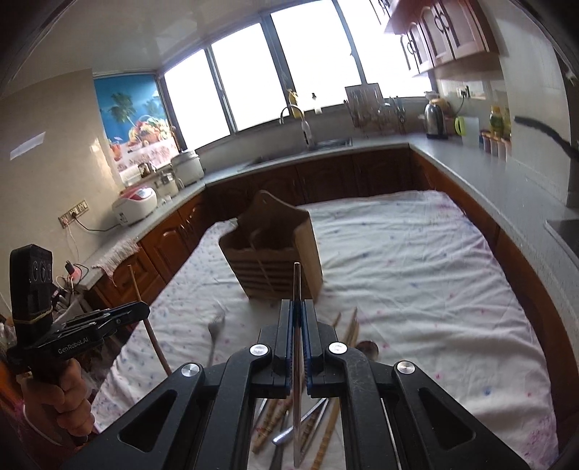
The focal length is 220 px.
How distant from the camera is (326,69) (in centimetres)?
145.6

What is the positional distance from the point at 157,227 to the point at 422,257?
128.7 cm

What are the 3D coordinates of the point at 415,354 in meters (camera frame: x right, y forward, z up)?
(0.161, 0.237, -0.141)

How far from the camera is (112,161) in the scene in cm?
122.0

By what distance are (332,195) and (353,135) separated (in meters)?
0.65

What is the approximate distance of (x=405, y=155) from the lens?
1.11 meters

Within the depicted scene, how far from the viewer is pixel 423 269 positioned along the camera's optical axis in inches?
13.99

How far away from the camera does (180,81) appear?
1.68m

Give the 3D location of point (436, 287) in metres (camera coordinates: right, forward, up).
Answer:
(0.238, 0.313, -0.066)

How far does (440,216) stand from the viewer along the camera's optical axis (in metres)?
0.47

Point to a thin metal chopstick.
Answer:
(297, 289)

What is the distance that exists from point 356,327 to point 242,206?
1.41 meters

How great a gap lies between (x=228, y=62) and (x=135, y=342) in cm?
235.6

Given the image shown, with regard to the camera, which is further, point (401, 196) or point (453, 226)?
point (401, 196)

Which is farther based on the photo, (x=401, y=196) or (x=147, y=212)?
(x=147, y=212)

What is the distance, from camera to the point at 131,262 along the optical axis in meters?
0.93

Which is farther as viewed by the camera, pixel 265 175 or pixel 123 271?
pixel 265 175

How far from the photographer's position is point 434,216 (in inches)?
18.78
